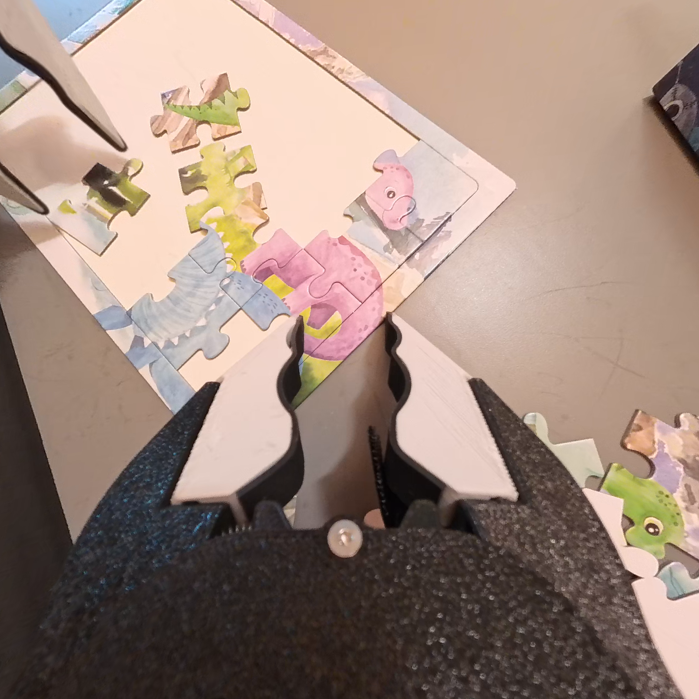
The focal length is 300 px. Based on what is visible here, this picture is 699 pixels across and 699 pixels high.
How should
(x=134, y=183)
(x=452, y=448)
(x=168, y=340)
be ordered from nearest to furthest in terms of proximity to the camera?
(x=452, y=448)
(x=168, y=340)
(x=134, y=183)

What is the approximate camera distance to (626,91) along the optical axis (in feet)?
0.55

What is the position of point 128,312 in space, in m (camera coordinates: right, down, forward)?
(-0.124, -0.021, 0.167)

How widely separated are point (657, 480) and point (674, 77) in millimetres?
202

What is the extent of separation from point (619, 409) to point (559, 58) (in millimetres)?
201

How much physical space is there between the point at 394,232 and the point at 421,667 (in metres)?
0.16

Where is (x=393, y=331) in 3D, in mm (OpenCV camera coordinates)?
(18, -7, 123)

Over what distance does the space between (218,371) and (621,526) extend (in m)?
0.20

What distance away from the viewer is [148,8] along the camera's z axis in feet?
0.68

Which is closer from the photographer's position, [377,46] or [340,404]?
[340,404]

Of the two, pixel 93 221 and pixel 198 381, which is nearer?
pixel 198 381

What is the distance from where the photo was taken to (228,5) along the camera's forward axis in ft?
0.67

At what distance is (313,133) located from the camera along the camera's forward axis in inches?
7.06

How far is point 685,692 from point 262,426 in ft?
0.64

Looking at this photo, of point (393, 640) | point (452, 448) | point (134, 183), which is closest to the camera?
point (393, 640)

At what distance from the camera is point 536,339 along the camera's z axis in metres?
0.15

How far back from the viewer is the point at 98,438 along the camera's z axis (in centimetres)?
15.6

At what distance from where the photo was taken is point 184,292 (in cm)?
16.7

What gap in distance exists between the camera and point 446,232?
0.528 feet

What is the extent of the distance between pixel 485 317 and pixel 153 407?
178mm

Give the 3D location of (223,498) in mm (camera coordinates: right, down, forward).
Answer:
(-26, 31, 62)

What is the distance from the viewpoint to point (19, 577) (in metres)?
0.13

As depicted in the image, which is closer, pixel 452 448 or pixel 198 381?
pixel 452 448
